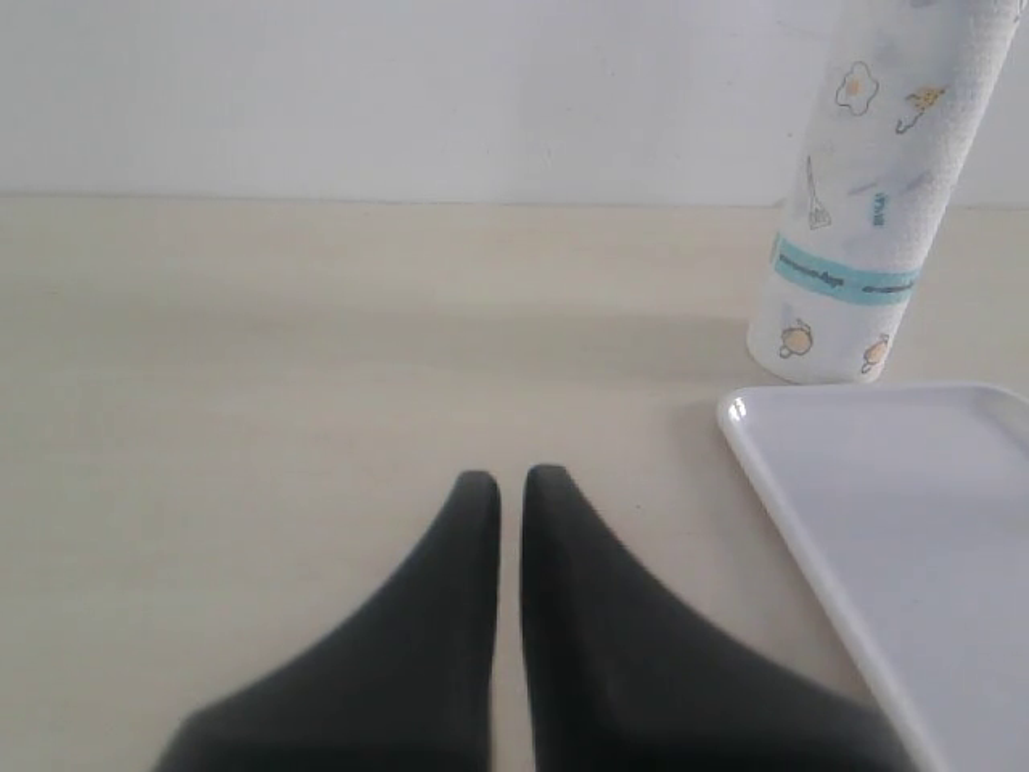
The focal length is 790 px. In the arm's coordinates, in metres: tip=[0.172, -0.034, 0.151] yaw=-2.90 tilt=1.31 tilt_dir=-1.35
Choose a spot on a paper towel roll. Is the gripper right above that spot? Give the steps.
Paper towel roll: at (912, 73)
Going straight down, the gripper lands: below the picture
Offset right in the picture ≈ 0.190 m
Offset up in the picture ≈ 0.307 m
Picture right, in the arm's axes = (cos(yaw), sin(yaw)) = (cos(-2.90), sin(-2.90)) = (-0.971, -0.239)
Picture up, in the arm's axes = (-sin(yaw), cos(yaw)) = (0.239, -0.971)
Move = offset right × picture right + offset up × picture up = 0.190 × (-0.971, -0.239) + 0.307 × (0.239, -0.971) = (-0.111, -0.344) m
Target = tip + move = (0.172, -0.034) + (-0.111, -0.344) = (0.061, -0.378) m
Distance to move = √((-0.111)² + (-0.344)²) = 0.361 m
Lined up (within 0.02 m)? 0.361 ≥ 0.02, so no
